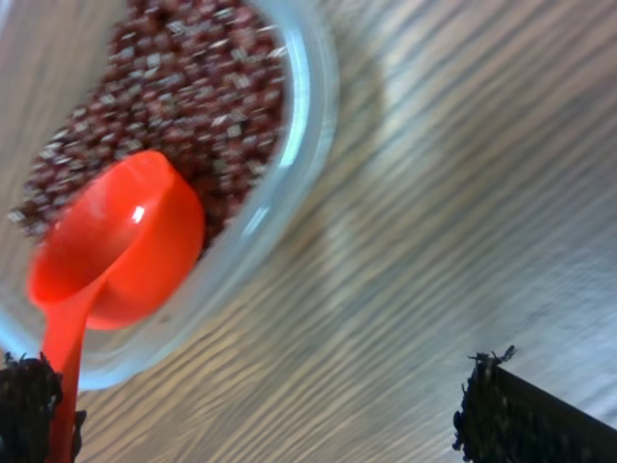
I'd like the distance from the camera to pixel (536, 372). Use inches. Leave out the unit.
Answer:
7.0
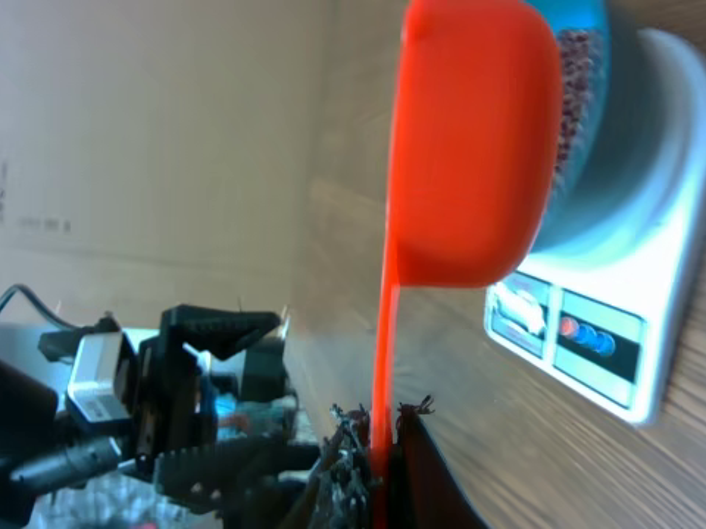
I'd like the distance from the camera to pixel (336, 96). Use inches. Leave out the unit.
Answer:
36.8
